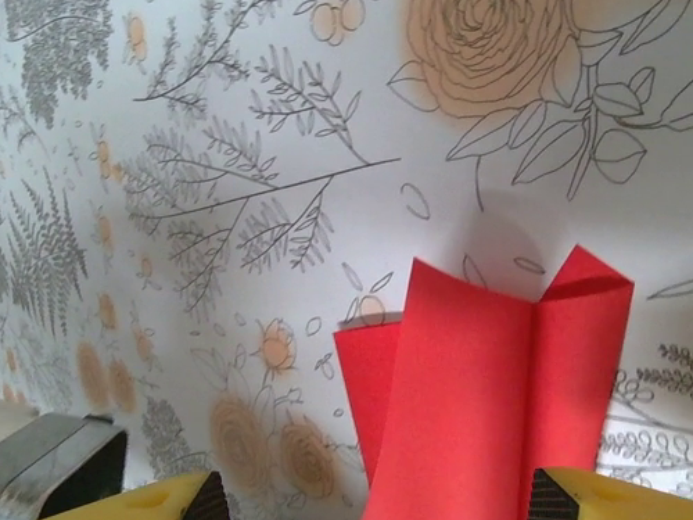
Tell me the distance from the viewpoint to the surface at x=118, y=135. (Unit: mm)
239
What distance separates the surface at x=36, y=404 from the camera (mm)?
412
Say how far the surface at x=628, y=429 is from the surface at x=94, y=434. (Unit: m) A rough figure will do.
0.13
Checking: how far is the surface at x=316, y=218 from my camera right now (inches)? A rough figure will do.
6
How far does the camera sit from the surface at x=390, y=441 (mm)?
130
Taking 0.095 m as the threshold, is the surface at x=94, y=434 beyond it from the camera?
yes
